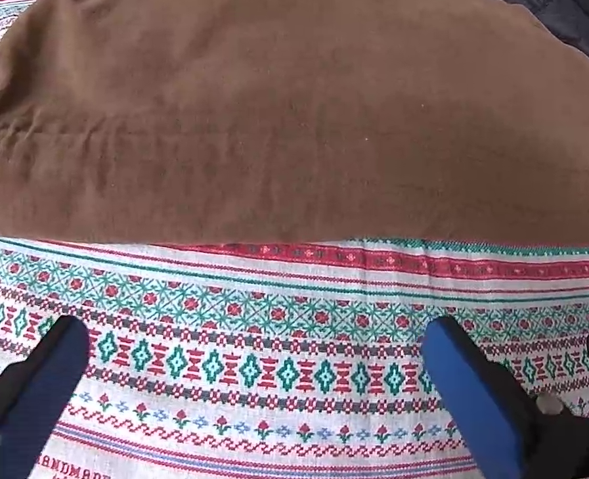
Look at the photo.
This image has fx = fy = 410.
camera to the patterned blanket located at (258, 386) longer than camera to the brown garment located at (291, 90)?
No

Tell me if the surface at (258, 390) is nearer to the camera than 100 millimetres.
No

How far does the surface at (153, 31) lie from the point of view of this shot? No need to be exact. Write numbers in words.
Two hundred fifty-five millimetres

